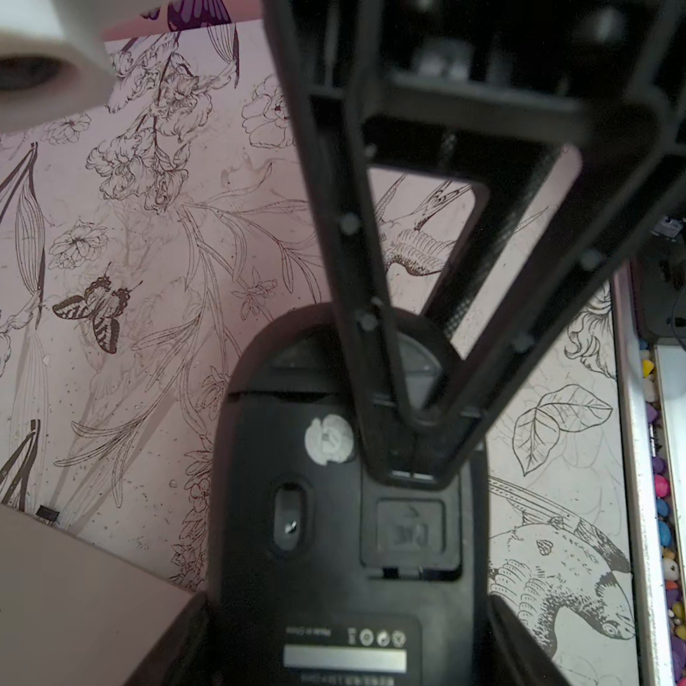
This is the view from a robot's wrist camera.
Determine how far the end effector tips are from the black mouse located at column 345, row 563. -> Roughly 2.2 cm
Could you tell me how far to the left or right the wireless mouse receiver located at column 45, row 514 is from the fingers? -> Left 21.9 cm
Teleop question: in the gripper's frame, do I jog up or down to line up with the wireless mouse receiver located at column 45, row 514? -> Down
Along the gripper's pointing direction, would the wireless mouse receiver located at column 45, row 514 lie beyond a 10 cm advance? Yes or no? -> Yes
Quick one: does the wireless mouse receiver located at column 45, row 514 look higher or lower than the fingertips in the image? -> Higher
